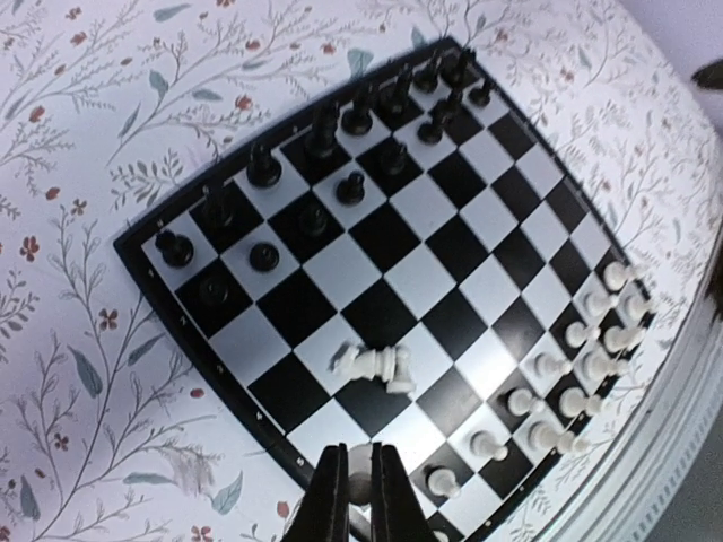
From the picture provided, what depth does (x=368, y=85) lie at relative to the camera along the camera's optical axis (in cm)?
23.3

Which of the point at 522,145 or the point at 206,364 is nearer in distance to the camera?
the point at 206,364

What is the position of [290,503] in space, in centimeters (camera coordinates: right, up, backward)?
(-3.9, -13.8, -19.3)

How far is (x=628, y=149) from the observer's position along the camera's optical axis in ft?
0.986

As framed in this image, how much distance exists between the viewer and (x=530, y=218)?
9.39 inches

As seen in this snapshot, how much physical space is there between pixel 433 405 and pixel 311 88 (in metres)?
0.216

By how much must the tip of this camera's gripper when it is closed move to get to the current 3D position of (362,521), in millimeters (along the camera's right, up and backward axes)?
(2, -91, -90)

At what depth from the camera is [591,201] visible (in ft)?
0.844

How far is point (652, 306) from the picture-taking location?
25.3 centimetres

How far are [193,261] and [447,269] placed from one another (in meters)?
0.142

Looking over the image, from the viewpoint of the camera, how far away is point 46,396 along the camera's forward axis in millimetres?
174

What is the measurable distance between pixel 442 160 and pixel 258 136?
114 millimetres

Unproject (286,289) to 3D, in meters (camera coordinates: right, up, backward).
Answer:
(-0.038, -0.012, -0.200)

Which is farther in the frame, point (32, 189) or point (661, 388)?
point (661, 388)

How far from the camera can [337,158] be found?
21.9 cm

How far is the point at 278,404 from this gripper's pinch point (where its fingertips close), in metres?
0.105

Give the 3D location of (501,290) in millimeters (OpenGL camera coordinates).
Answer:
(87, -15, -224)

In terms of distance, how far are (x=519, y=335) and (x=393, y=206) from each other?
4.34 inches

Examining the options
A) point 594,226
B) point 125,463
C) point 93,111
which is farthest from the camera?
point 594,226

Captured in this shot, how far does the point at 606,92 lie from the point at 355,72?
26.5 cm

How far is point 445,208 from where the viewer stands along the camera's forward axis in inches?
8.90

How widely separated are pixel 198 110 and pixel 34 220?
0.134m

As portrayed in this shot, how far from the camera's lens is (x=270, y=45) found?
0.803ft

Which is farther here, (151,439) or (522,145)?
(522,145)

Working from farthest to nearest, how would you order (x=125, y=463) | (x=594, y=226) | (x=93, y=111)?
(x=594, y=226), (x=93, y=111), (x=125, y=463)

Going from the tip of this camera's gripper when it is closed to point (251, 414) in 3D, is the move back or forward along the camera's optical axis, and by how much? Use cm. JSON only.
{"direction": "forward", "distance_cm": 9.1}

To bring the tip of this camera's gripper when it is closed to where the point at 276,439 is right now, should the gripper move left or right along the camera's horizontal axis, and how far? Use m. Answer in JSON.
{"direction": "left", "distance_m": 0.043}
